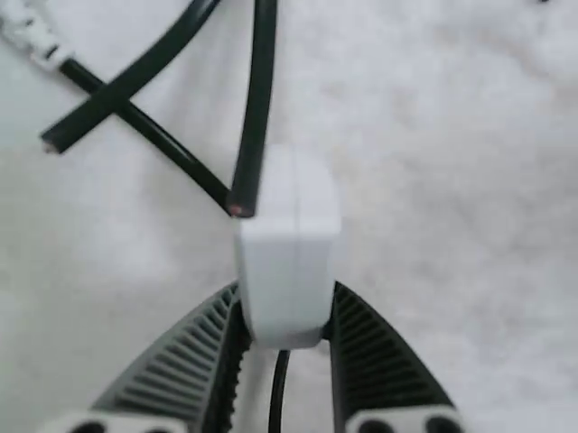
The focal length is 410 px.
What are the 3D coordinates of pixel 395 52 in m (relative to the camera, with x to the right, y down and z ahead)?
(0.028, -0.044, 0.108)

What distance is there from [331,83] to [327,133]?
1.4cm

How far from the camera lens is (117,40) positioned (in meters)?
0.107

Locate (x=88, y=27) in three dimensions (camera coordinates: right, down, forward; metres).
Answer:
(-0.052, -0.049, 0.106)

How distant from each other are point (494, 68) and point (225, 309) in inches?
3.81

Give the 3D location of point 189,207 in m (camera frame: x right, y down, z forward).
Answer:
(-0.031, -0.003, 0.127)

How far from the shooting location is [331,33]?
0.107m

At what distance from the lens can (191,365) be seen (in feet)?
0.294

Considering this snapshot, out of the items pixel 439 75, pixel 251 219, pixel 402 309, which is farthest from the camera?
pixel 402 309

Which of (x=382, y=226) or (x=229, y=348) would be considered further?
(x=382, y=226)

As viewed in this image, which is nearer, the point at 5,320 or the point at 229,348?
the point at 229,348

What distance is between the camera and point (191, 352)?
0.305 ft

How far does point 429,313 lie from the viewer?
0.143 m

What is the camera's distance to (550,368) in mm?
154

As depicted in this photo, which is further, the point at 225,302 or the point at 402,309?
the point at 402,309

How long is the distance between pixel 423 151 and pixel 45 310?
0.136 metres

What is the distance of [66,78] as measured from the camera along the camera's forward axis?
111 millimetres

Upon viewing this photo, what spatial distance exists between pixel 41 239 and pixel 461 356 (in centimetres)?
15.1

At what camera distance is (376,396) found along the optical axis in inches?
3.25

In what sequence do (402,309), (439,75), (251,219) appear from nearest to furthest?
(251,219), (439,75), (402,309)

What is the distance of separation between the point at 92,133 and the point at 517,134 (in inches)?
4.80

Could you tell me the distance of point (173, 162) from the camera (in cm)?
12.0

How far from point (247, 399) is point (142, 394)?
87 mm
